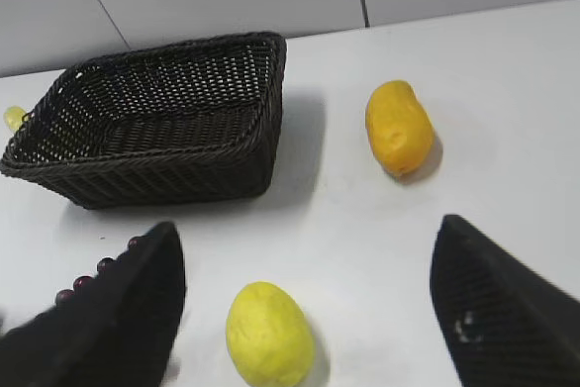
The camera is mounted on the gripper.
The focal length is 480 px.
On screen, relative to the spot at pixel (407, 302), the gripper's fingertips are higher.
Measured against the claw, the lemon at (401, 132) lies right.
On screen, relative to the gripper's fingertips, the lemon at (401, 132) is higher.
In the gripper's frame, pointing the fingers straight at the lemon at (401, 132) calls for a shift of 3.5 in to the right and 3.5 in down.
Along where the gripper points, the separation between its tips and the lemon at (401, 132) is 12.2 in.
